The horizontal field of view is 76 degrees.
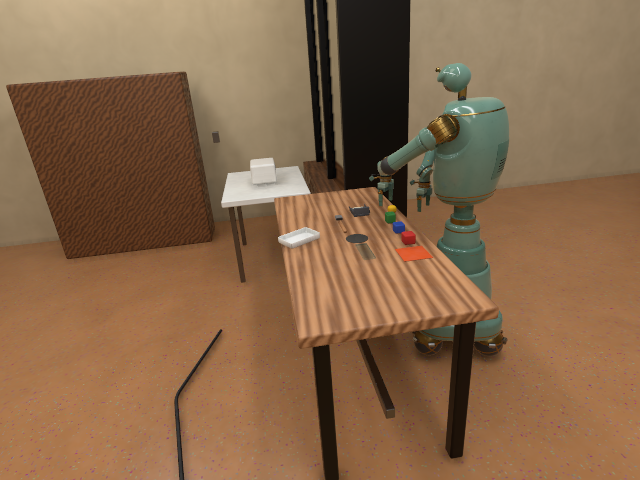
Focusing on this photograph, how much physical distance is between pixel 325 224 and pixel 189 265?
1910mm

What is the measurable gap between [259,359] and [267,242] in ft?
5.743

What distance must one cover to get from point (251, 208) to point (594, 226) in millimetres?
3476

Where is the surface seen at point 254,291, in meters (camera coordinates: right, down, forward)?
(-0.508, 0.399, 3.164)

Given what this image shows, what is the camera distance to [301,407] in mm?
2063

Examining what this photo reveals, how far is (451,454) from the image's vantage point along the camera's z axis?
1729 mm

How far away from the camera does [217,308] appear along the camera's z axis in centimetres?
297.6

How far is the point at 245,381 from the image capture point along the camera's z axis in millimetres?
2262

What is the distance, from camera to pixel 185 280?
11.191ft

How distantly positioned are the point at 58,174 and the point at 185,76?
4.731 feet

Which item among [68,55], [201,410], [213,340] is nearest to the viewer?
[201,410]

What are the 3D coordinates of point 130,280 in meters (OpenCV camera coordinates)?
(-1.615, 0.345, 3.481)

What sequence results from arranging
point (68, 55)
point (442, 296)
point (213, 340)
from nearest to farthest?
point (442, 296)
point (213, 340)
point (68, 55)

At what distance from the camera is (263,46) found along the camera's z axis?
4.057m

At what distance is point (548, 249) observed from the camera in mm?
3470

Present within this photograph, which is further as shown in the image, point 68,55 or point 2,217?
point 2,217

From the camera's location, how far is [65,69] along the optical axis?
3.876 metres

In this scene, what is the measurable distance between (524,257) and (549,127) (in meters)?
2.341

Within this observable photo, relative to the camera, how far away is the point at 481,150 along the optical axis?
1.799 metres

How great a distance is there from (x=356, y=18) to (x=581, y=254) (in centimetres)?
257.2

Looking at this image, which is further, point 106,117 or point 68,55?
point 68,55

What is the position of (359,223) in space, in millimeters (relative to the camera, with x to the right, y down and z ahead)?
(213, -89, 2200)

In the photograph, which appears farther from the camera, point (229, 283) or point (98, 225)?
point (98, 225)
